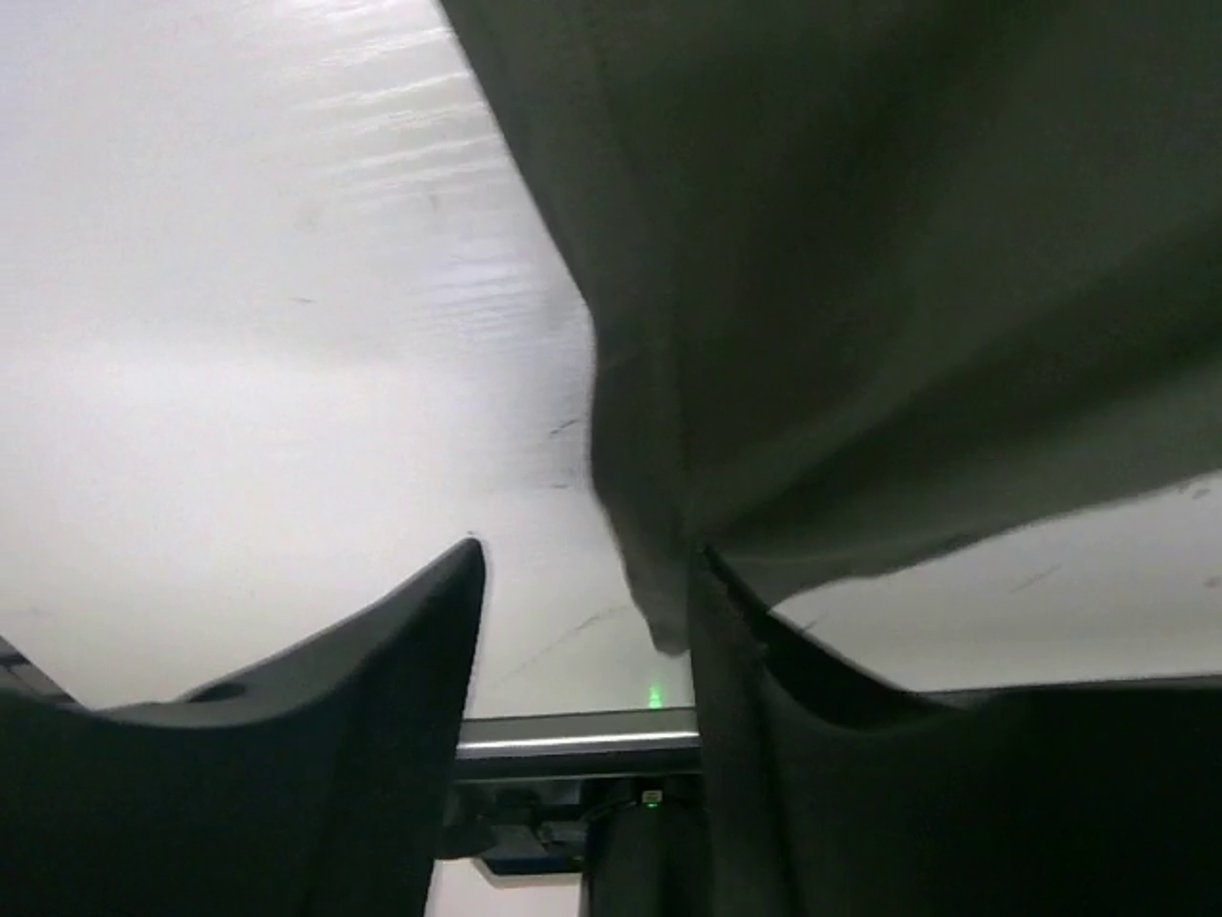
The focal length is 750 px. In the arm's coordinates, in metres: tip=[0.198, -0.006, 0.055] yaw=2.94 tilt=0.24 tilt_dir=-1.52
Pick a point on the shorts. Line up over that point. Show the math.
Shorts: pixel (659, 602)
Spot straight below the gripper: (598, 417)
Error right in the image ≈ 0.019 m
Error up in the image ≈ -0.067 m
Image right, in the arm's axes = (cos(yaw), sin(yaw)) = (cos(2.94), sin(2.94)) = (-0.980, 0.200)
Image up, in the arm's axes = (-sin(yaw), cos(yaw)) = (-0.200, -0.980)
Move = error right · image right + error up · image up = 0.019 · (-0.980, 0.200) + (-0.067) · (-0.200, -0.980) = (-0.005, 0.069) m
Goal = tip + move = (0.198, -0.006) + (-0.005, 0.069) = (0.193, 0.063) m
Distance to move = √((-0.005)² + 0.069²) = 0.069 m
Lined up already (within 0.02 m)? 0.069 ≥ 0.02, so no
